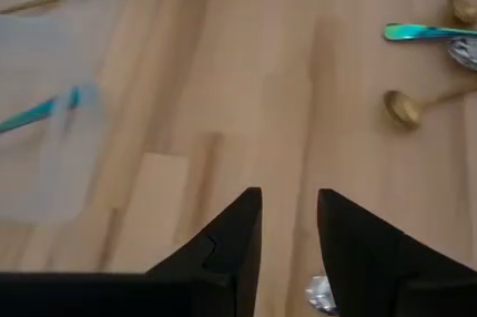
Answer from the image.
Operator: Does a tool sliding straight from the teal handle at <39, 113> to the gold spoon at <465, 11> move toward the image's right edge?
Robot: Yes.
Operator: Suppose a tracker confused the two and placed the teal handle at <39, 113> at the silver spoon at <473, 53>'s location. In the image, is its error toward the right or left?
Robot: Right.
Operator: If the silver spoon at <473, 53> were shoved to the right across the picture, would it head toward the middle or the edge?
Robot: The edge.
